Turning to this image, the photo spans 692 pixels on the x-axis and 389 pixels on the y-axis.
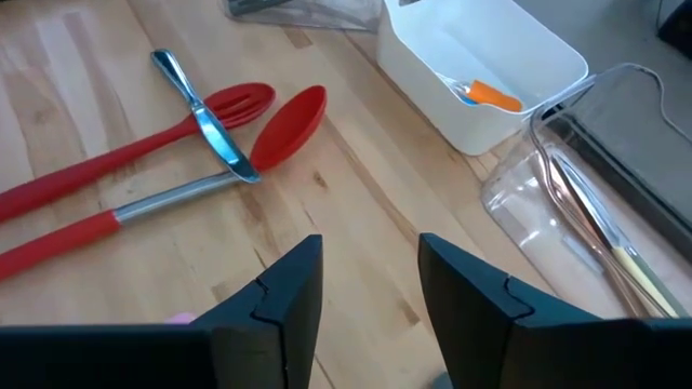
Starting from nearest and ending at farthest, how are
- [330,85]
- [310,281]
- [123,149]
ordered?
[310,281]
[123,149]
[330,85]

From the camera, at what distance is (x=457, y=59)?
1.437 feet

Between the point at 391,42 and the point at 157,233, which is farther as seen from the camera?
the point at 391,42

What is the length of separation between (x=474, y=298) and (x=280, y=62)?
38.5 cm

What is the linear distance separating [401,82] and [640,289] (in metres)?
0.305

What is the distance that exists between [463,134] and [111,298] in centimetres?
33.8

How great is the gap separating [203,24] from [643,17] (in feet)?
8.604

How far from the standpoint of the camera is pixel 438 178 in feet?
1.172

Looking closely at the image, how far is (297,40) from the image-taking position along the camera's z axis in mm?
423

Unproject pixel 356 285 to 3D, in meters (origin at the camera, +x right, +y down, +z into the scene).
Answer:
(0.010, 0.078, 0.294)

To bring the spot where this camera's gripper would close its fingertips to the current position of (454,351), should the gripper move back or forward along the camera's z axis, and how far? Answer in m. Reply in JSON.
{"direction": "back", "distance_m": 0.027}

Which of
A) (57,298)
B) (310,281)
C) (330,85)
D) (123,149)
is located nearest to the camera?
(310,281)

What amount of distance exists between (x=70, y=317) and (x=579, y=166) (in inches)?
19.40

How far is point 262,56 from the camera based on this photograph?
40.2 centimetres

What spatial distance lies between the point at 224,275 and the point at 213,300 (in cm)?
2.1

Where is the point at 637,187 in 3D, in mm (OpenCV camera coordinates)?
(310, -6, 368)

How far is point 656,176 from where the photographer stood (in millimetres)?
383

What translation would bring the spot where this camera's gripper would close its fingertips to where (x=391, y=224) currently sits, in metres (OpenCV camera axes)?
(0.034, 0.010, 0.217)

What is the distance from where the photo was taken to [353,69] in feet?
1.355

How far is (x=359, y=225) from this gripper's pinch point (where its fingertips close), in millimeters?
212

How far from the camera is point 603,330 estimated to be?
4.2 centimetres

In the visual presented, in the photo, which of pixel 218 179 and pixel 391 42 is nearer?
pixel 218 179

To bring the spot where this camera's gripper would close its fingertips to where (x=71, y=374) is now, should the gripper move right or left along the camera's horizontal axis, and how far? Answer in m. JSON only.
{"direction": "left", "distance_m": 0.037}

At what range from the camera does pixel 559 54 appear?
0.364 m

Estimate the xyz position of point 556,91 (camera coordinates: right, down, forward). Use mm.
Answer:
(230, -110, 378)

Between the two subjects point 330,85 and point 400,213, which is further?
point 330,85

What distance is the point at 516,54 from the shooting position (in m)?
0.404
